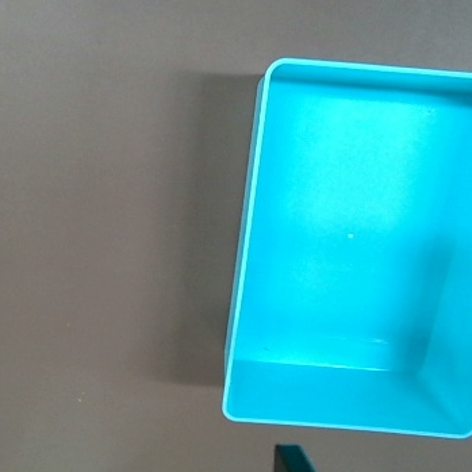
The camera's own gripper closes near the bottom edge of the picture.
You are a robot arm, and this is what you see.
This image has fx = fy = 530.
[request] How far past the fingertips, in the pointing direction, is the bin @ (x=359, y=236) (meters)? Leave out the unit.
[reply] 0.38
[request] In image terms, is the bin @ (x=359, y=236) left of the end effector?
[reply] No
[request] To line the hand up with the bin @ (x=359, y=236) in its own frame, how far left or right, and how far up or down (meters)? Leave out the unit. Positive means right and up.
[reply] [0.22, 0.05]
